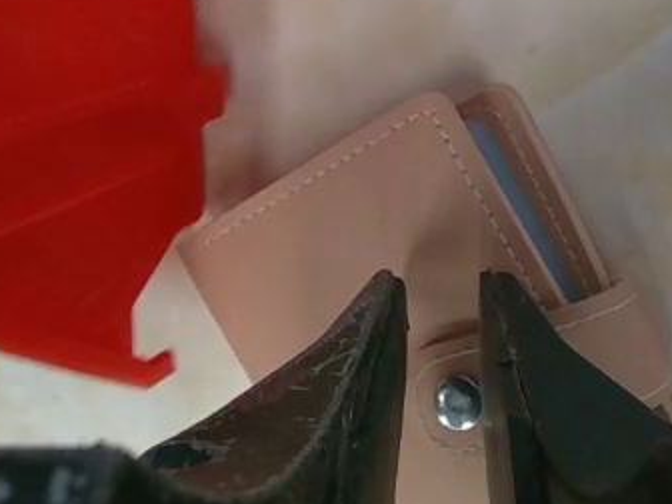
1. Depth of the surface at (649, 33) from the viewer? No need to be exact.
About 0.13 m.
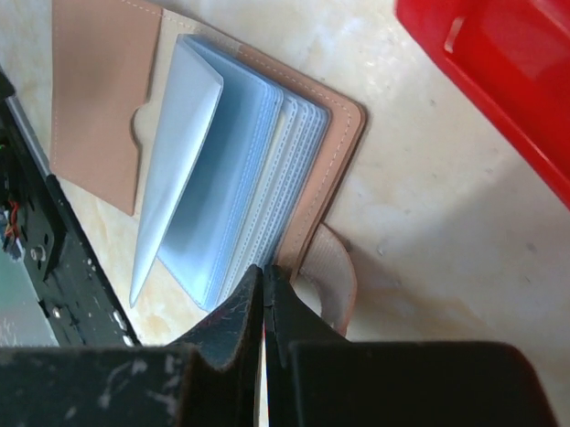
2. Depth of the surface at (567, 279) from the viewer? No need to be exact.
About 0.09 m.
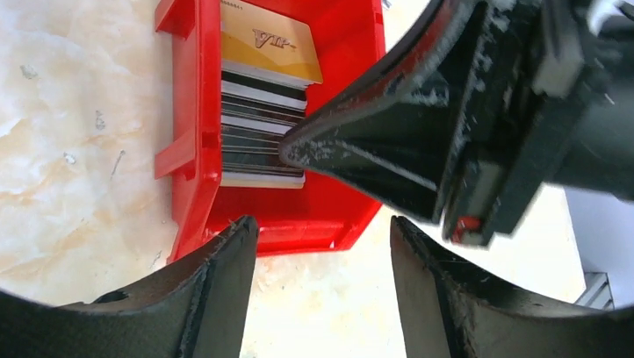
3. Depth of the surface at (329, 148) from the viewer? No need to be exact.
About 0.17 m.
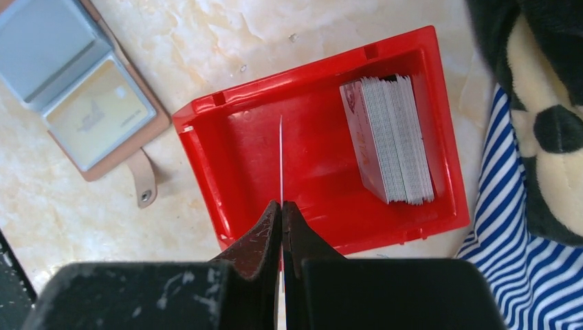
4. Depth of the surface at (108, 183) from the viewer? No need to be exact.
About 0.28 m.
